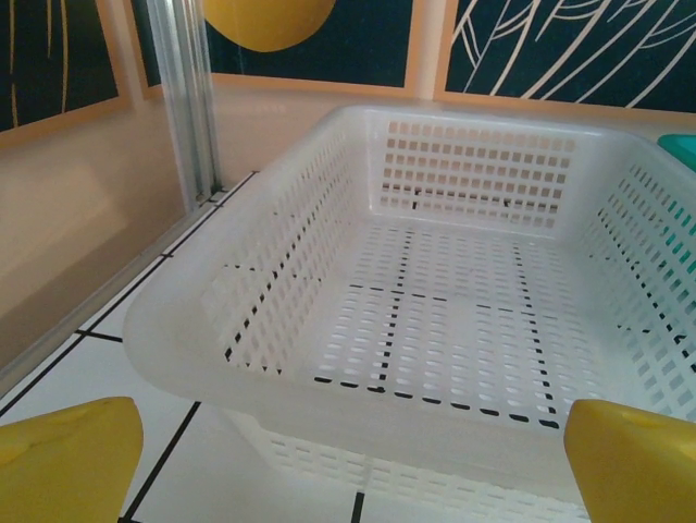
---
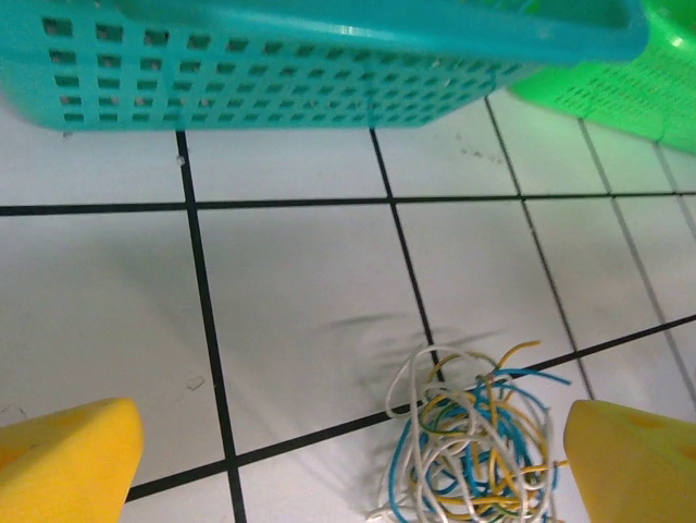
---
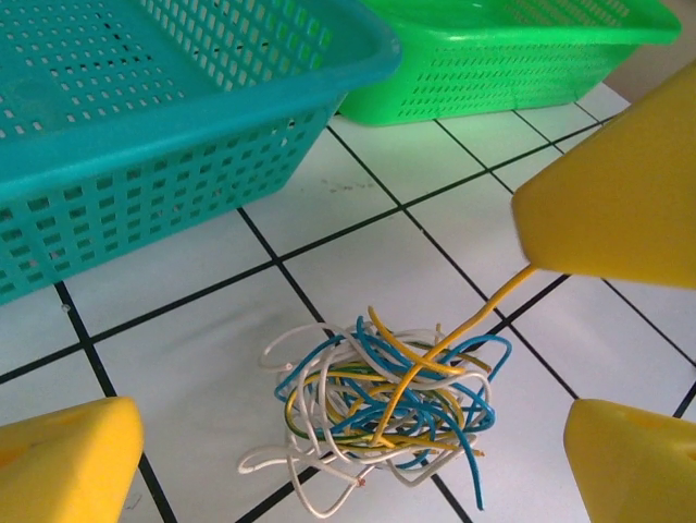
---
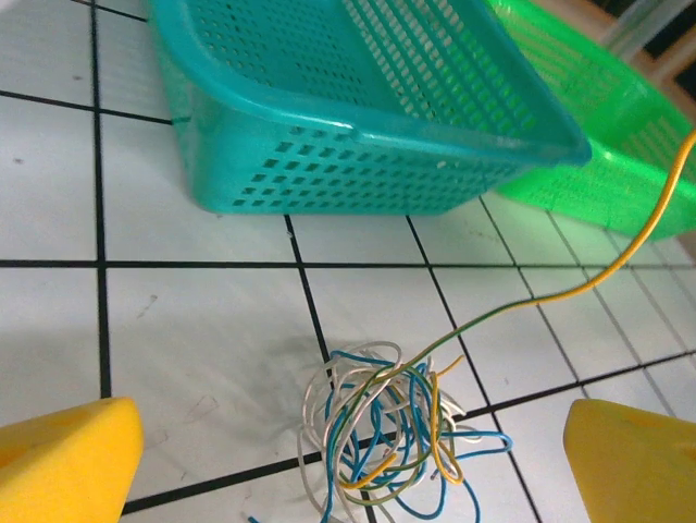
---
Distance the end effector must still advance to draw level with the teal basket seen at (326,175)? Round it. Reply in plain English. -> I'd say 14 cm.
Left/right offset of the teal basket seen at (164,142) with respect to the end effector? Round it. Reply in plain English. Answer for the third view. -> Estimate: 6 cm left.
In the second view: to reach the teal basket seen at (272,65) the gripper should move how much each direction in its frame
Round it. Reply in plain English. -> Shift 3 cm left, 7 cm up and 8 cm forward.
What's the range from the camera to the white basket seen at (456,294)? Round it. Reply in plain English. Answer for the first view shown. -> Estimated at 33 cm.
